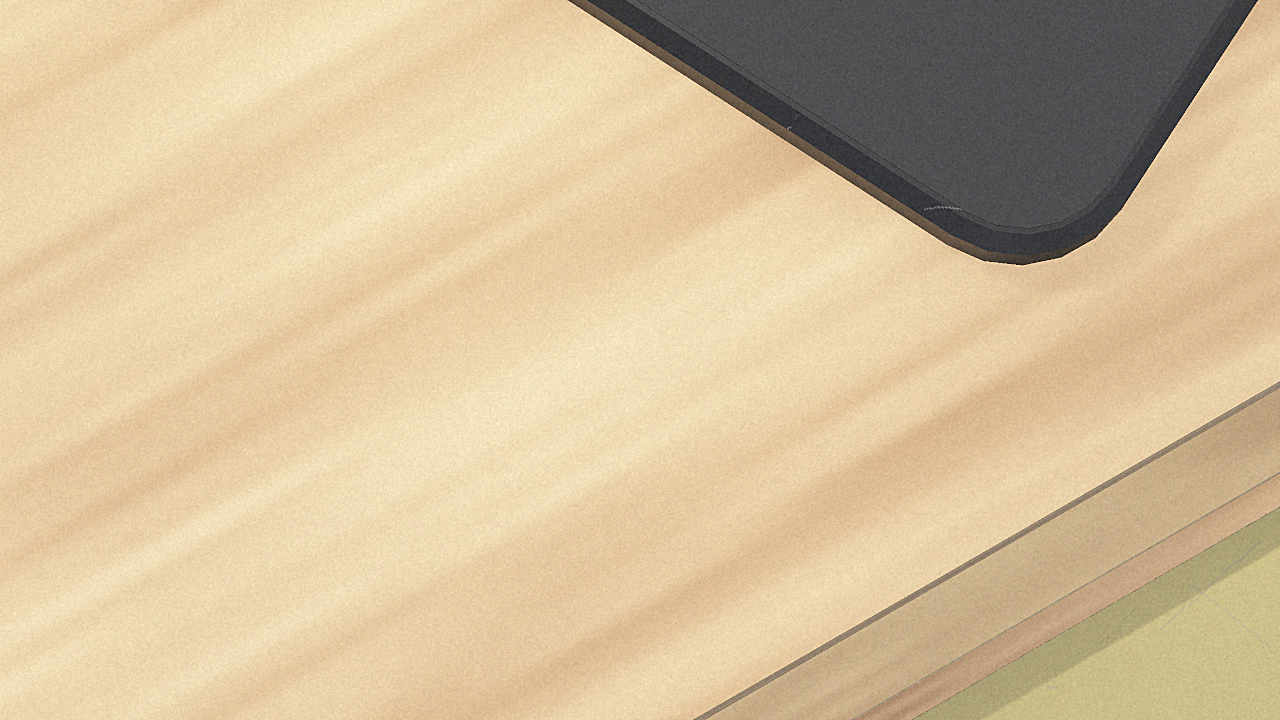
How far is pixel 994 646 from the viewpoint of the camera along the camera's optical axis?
0.919 m

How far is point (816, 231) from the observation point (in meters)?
0.357

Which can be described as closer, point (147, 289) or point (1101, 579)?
point (147, 289)

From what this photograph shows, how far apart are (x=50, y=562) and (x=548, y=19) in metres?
0.062

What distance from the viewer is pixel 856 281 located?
356 mm

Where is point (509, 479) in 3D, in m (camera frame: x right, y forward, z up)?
(-0.011, 0.354, -0.010)

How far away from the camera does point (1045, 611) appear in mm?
920

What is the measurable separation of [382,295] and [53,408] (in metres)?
0.029

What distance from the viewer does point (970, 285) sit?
1.169 feet

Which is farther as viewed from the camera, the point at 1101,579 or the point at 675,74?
the point at 1101,579

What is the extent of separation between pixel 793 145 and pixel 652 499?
3.2cm

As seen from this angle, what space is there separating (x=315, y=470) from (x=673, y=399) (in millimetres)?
30

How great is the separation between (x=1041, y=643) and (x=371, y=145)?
1.894ft

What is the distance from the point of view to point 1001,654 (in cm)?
91.9

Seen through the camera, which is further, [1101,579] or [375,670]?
[1101,579]

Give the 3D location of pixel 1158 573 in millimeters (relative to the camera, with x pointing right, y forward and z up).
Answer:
(112, 921, -46)

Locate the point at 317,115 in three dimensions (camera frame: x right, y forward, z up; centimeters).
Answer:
(-2.7, 35.9, 2.1)

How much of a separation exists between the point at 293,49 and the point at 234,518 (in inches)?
1.58

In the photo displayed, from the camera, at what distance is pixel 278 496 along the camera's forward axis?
13.94 inches

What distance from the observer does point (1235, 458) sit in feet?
2.098

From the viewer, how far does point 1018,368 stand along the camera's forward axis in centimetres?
35.5
